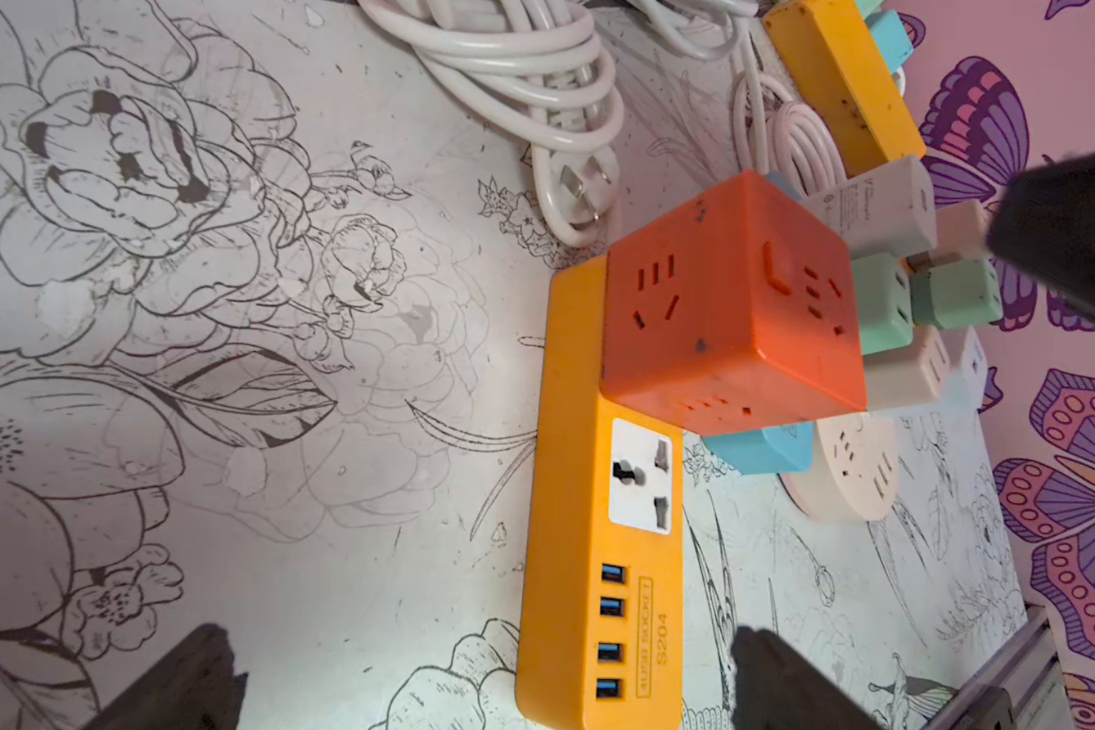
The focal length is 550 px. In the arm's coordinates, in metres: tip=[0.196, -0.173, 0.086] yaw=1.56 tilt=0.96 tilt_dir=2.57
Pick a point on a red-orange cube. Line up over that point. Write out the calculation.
Red-orange cube: pixel (733, 308)
Going straight down, the gripper lands at: (326, 607)
Error right in the image ≈ 0.079 m
Error up in the image ≈ 0.075 m
Image right, in the arm's axes = (cos(yaw), sin(yaw)) = (cos(1.56), sin(1.56)) = (0.011, 1.000)
Image up, in the arm's axes = (-sin(yaw), cos(yaw)) = (-1.000, 0.011)
Move = error right × image right + error up × image up = 0.079 × (0.011, 1.000) + 0.075 × (-1.000, 0.011) = (-0.074, 0.080) m
Target = tip + move = (0.196, -0.173) + (-0.074, 0.080) = (0.122, -0.093) m
Length of the move = √((-0.074)² + 0.080²) = 0.109 m
Already lined up (within 0.02 m)? 0.109 ≥ 0.02, so no
